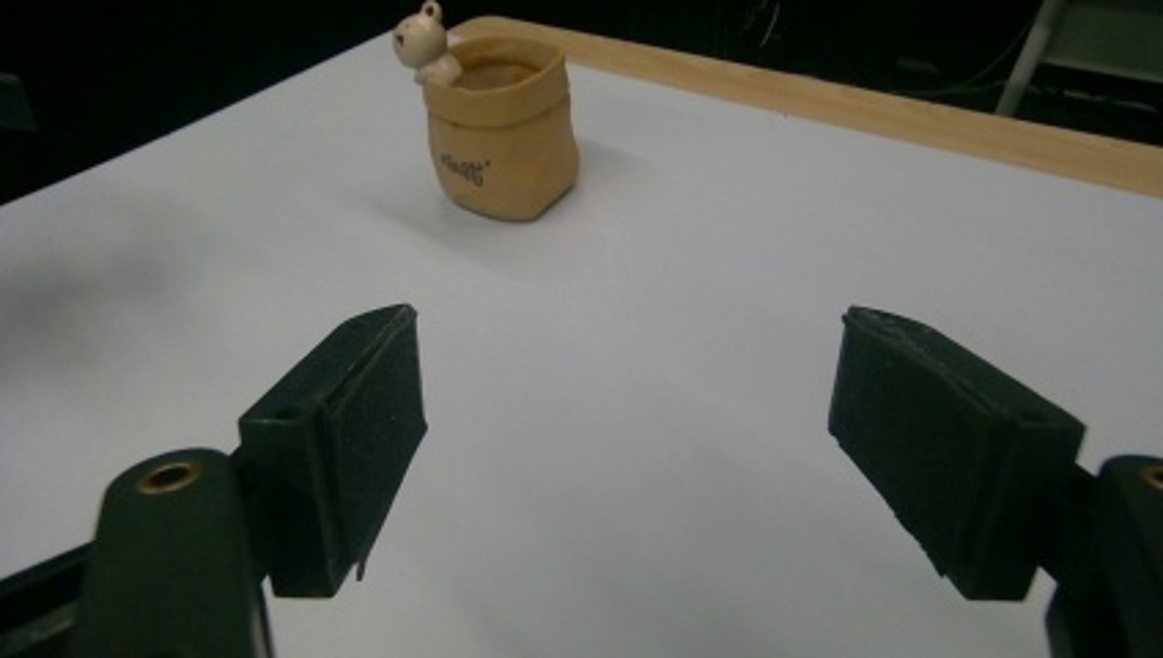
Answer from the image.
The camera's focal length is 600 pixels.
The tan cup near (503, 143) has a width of 7.4 centimeters.
